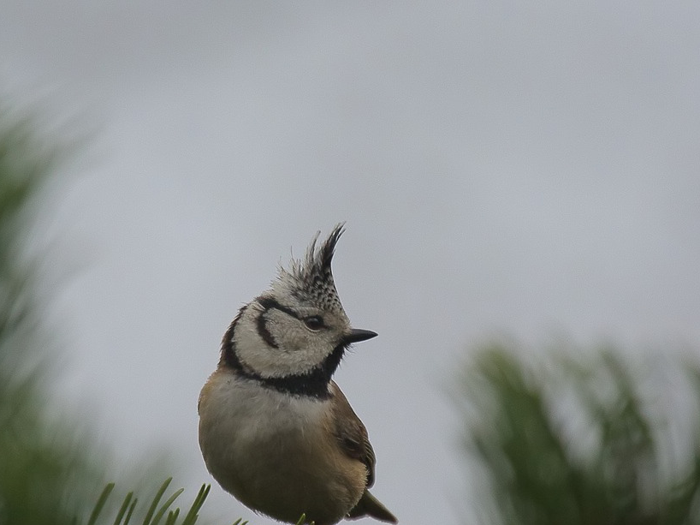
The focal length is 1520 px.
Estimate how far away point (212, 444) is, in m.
0.429
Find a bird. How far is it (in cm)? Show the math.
Location: (290, 402)
Endpoints: (294, 522), (315, 236)
Size in pixels = sqrt((315 - 294)**2 + (522 - 236)**2) = 287 px
True size ~ 8.4 cm
Depth = focal length * true size / size in pixels = 1520 * 8.4 / 287 = 44.5 cm
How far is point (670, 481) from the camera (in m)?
0.291
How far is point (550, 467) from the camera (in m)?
0.298
